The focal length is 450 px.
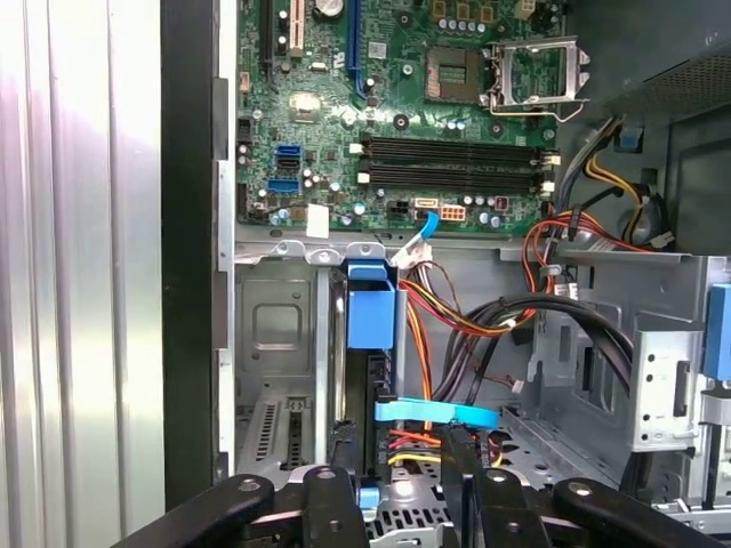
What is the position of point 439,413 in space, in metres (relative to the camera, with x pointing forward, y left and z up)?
(0.205, -0.034, -0.061)

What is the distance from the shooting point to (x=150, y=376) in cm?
35.5

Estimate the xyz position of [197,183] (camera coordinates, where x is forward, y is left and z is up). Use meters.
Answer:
(0.177, 0.066, 0.038)

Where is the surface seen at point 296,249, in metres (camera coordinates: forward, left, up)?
(0.202, 0.031, 0.013)

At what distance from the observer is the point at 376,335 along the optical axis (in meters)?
0.208

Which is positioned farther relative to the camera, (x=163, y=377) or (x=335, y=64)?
(x=335, y=64)

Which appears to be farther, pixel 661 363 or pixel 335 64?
pixel 335 64

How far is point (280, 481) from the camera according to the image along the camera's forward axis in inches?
9.15

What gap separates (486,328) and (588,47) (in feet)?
0.729

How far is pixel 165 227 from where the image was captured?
0.177 metres

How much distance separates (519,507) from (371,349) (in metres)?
0.124

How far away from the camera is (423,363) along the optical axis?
30.5 cm

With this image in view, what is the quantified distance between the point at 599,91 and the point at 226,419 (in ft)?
1.082

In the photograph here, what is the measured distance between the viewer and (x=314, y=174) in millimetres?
340

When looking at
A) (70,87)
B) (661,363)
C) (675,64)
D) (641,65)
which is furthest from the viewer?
(70,87)

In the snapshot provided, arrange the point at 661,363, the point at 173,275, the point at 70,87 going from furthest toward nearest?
the point at 70,87, the point at 661,363, the point at 173,275

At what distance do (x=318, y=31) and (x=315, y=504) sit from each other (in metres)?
0.335

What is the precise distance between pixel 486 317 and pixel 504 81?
183 millimetres

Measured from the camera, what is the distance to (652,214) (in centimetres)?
38.2

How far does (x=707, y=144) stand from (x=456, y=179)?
0.196 m

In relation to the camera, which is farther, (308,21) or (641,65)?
(308,21)

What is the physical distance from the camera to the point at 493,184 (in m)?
0.353

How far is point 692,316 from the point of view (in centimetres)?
23.1
